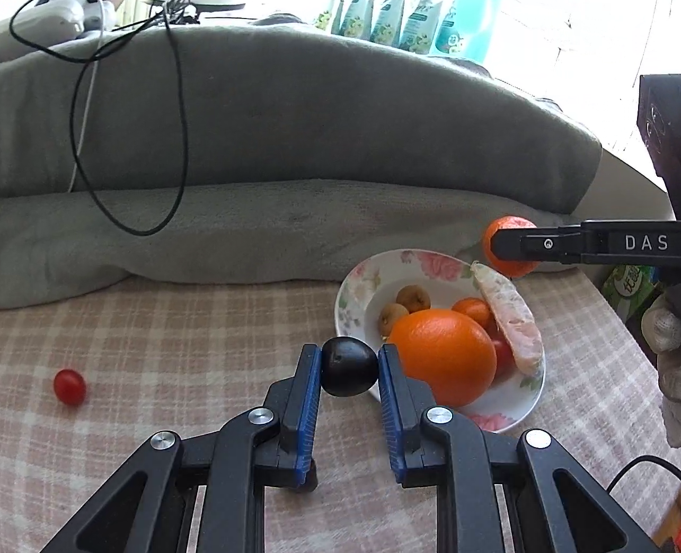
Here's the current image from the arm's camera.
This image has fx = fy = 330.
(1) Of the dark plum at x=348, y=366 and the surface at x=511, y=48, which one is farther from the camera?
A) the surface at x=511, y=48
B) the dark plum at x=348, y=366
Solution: A
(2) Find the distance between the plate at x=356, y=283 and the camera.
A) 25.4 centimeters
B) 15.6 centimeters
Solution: A
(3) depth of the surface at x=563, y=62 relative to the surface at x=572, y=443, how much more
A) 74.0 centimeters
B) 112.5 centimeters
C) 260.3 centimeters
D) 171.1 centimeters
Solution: A
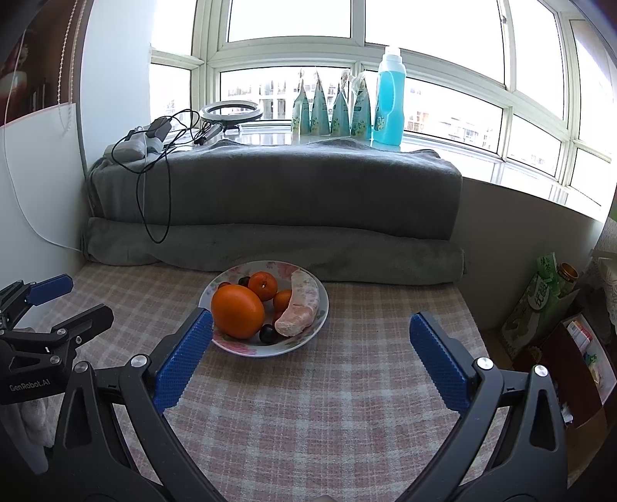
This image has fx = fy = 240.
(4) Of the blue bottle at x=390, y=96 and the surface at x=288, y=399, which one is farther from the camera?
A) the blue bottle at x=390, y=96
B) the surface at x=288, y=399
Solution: A
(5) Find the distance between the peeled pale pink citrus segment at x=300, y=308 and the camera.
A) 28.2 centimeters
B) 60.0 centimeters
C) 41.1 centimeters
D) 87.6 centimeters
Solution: A
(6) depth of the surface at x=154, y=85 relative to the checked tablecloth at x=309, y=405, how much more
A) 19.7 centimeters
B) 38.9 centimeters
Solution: B
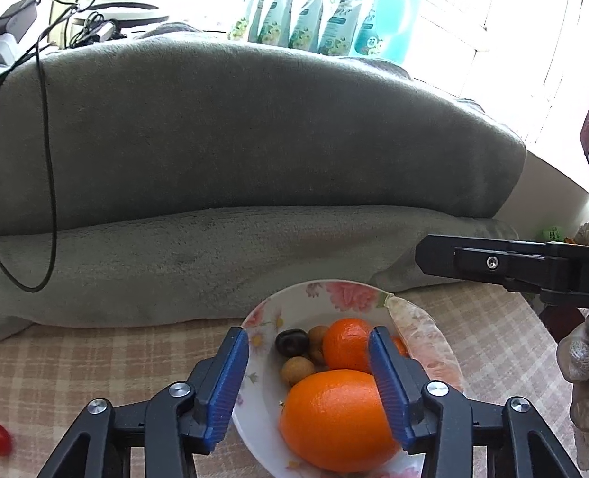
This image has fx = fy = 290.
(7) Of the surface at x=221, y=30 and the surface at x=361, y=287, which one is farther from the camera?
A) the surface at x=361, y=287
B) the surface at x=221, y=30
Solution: B
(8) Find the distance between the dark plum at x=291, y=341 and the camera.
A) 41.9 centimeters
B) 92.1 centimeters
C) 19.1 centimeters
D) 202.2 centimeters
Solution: C
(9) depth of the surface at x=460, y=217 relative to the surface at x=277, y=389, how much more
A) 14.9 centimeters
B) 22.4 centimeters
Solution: A
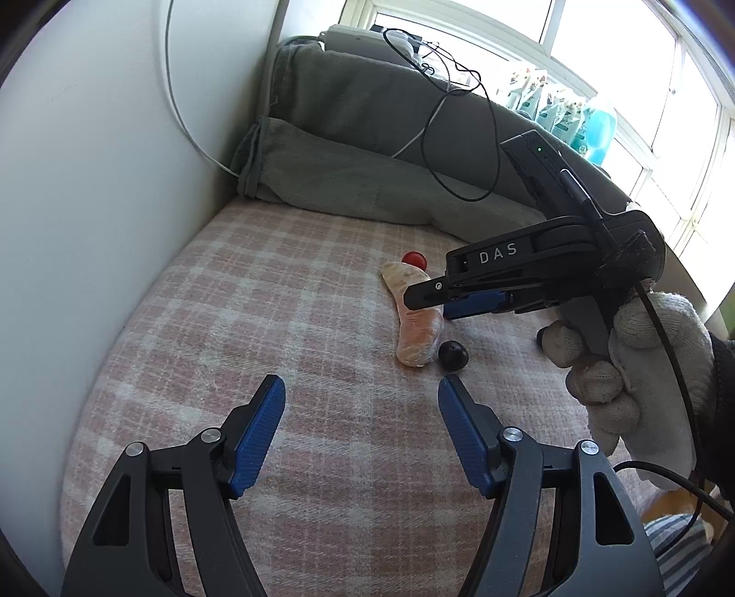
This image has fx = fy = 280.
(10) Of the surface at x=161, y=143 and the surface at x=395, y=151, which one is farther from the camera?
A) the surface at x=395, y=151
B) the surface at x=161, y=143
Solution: A
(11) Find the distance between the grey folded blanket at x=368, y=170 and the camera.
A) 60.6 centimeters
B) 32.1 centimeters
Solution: B
